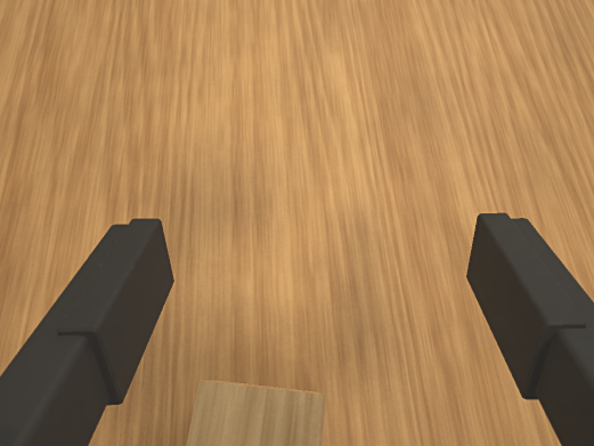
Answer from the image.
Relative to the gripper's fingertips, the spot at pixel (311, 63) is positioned 3 mm left, 9 mm up and 181 mm forward.
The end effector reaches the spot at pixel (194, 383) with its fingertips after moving 55 mm left, 99 mm down and 32 mm forward.
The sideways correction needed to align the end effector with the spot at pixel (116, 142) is 113 mm left.
